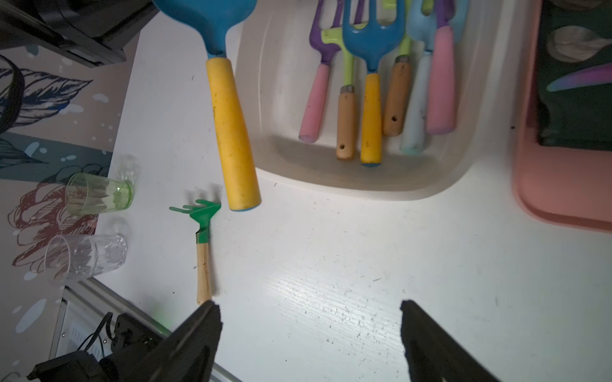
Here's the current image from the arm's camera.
If a banner gradually covered the image from the top down, which of the pale wooden handle at (347,113) or the yellow handle at (241,185) would be hidden first?
the pale wooden handle
If this photo were printed on thin paper and held up to a light, would the pale wooden handle at (347,113) look to the right or left of the yellow handle at (241,185) when seen from the front?
right
Does `assert z(the yellow handle at (241,185)) <= z(the pale wooden handle at (347,113))` pass, with z the distance along the camera's optical axis?
yes
Rebuilding this photo as paper cutout layers, should the pale wooden handle at (347,113) be placed behind the yellow handle at (241,185)?
yes
If the yellow handle at (241,185) and the pale wooden handle at (347,113) exchange spots in this image, where does the pale wooden handle at (347,113) sit relative to the yellow handle at (241,185), right or left?
left
A person stands in front of the camera, facing it. Which of their hands, left or right, is farther from the pink tray at (551,182)?
right
